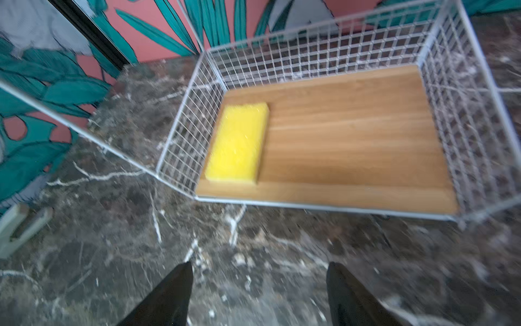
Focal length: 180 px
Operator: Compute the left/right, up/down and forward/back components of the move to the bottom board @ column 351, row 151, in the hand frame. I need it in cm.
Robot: right by 11.5 / up by 0.6 / forward by 14.2
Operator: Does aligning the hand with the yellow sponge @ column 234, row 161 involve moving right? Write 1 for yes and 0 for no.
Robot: 0
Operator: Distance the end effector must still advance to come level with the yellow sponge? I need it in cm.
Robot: 15.8
